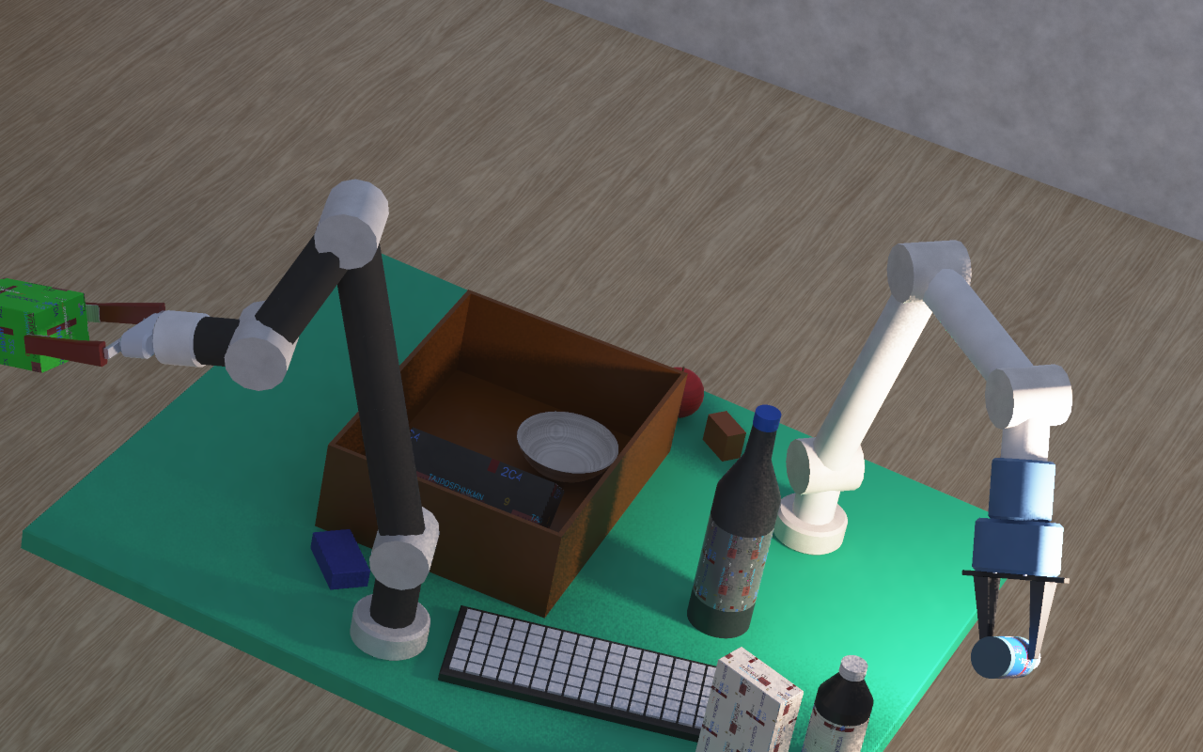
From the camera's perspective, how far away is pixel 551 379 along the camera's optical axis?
15.405ft

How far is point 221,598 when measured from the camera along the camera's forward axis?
4.294 m

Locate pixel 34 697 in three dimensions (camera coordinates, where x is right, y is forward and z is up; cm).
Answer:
(-83.5, 552.1, -47.2)

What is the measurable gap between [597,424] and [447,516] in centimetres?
34.9

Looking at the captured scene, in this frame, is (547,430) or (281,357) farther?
(547,430)

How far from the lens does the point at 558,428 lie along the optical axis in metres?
4.641

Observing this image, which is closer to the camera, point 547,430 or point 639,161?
point 547,430

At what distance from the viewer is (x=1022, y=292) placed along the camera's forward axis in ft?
22.699

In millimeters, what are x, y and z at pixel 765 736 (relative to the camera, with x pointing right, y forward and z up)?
(178, 4069, -391)

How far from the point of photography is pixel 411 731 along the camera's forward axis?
5.604 meters

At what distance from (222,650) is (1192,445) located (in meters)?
1.880

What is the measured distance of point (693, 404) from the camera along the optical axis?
471.8cm

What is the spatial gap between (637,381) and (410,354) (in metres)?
0.295

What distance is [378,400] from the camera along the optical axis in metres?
4.077

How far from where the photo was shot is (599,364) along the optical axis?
465.6 cm

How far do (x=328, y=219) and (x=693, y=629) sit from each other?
759mm

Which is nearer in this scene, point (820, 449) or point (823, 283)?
point (820, 449)
